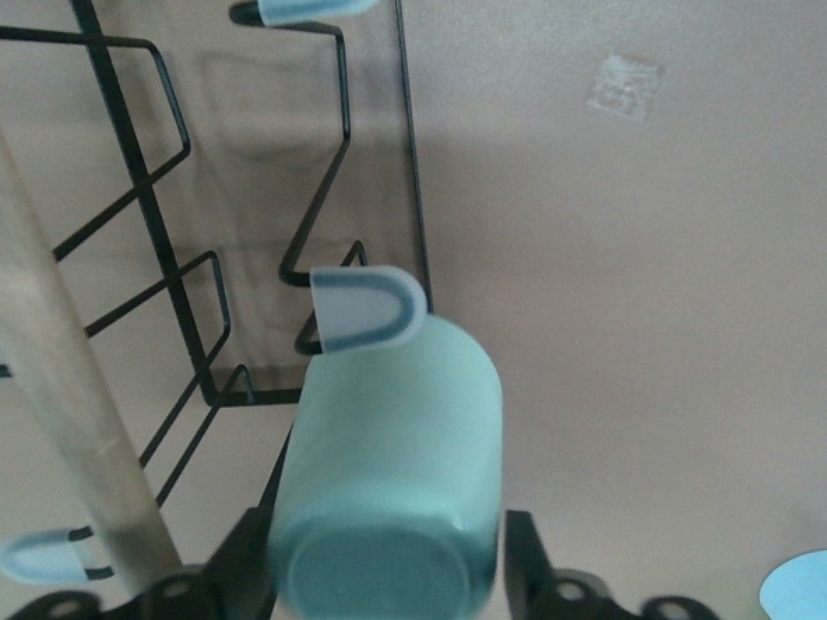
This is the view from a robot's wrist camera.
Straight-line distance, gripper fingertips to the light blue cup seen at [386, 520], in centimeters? 4.6
